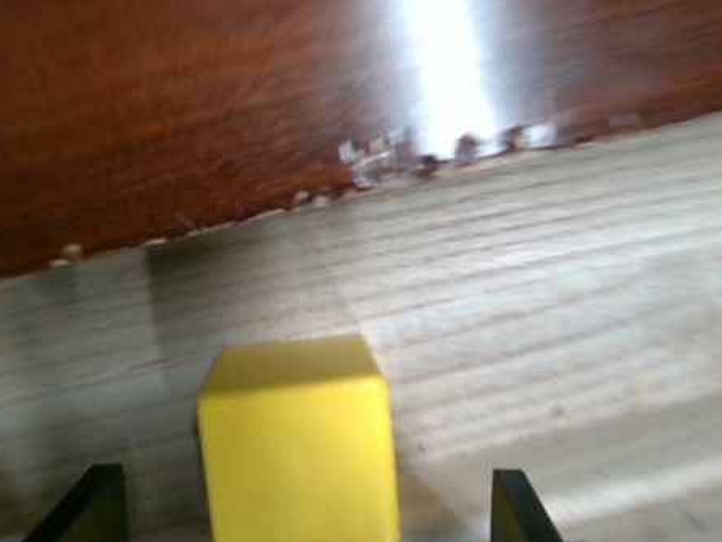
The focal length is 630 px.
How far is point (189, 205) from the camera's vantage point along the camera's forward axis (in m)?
0.116

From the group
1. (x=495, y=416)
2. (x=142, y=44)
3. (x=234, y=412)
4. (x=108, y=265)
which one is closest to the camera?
(x=142, y=44)

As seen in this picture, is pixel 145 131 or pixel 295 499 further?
pixel 295 499

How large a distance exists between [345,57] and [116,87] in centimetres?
4.2

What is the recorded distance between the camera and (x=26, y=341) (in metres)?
0.202

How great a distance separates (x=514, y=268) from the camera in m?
0.216

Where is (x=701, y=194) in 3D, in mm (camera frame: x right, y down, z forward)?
(120, -27, 220)

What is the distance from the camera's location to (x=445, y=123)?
0.391 ft

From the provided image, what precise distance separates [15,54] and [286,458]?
104 mm

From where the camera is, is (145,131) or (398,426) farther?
(398,426)

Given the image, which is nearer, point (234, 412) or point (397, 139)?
point (397, 139)

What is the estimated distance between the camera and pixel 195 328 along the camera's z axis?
207mm

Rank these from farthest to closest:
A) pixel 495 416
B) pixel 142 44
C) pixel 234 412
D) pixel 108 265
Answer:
pixel 495 416, pixel 108 265, pixel 234 412, pixel 142 44

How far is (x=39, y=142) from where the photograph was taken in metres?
0.112

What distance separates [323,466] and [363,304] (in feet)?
0.232

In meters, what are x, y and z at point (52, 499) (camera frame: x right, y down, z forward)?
(-0.105, 0.077, 0.210)

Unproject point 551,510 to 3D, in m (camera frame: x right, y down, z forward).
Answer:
(0.058, 0.073, 0.191)

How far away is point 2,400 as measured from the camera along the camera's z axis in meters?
0.204

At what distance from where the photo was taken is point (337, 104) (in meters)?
0.117

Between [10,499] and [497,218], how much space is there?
0.190 meters

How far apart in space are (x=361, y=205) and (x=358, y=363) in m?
0.061

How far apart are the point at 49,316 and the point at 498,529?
15.2 centimetres

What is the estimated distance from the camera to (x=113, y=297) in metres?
0.203
